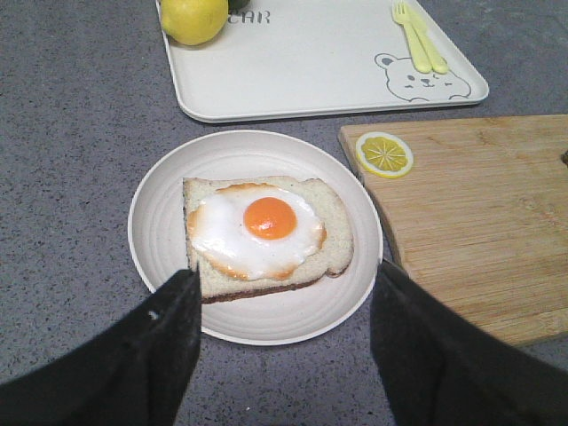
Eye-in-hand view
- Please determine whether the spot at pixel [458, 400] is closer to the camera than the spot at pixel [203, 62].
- yes
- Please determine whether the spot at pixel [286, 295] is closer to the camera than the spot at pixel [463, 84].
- yes
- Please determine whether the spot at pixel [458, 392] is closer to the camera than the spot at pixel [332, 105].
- yes
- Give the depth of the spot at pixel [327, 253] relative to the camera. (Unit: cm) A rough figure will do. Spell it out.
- thirty-four centimetres
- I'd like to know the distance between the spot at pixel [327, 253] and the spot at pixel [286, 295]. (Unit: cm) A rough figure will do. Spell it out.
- five centimetres
